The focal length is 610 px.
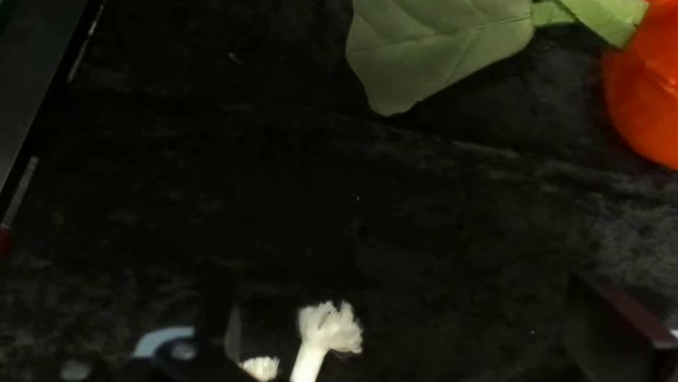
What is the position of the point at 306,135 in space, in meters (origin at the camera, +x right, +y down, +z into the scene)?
(-0.016, -0.026, 0.288)

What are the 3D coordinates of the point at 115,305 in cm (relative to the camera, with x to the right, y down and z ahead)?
(-11.0, 5.6, 28.9)

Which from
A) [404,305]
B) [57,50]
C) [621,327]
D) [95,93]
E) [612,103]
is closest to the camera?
[621,327]

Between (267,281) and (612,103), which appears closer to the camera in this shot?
(612,103)

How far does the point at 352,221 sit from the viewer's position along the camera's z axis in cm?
28.2

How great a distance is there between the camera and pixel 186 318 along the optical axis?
28.6cm

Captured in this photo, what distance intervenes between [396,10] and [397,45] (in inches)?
0.57

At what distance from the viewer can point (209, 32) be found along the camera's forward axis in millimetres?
296

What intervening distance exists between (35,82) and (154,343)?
0.601ft

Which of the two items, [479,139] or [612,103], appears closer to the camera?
[612,103]

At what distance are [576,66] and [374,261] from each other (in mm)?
125

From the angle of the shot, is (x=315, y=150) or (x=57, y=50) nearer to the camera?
(x=315, y=150)

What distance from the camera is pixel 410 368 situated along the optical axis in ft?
0.904

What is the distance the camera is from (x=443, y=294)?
277 mm

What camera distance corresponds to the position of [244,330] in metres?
0.282

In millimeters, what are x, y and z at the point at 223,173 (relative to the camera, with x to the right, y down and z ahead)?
(-56, -9, 290)

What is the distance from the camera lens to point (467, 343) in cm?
27.4

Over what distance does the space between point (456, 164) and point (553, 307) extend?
76mm

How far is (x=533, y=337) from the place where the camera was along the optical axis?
10.73 inches

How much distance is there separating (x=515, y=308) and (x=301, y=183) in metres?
0.112

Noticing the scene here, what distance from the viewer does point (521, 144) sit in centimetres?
28.0

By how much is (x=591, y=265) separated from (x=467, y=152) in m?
0.072

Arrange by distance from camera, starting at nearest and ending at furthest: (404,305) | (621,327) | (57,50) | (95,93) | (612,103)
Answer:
1. (621,327)
2. (612,103)
3. (404,305)
4. (95,93)
5. (57,50)
